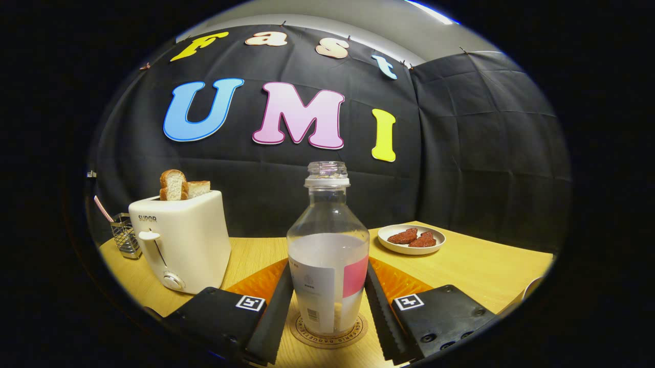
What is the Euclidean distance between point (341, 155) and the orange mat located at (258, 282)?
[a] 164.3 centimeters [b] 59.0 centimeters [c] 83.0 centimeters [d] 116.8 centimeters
b

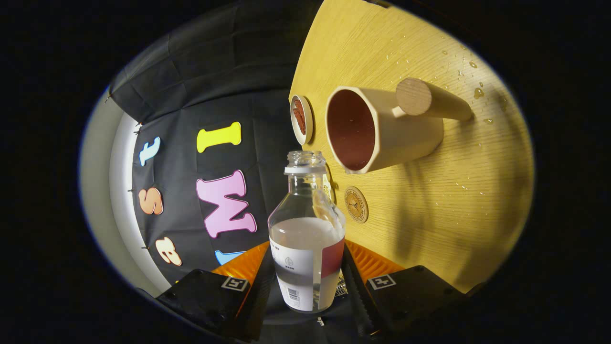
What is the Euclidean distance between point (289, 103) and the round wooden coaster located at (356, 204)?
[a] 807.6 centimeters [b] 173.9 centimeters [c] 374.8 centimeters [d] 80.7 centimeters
d

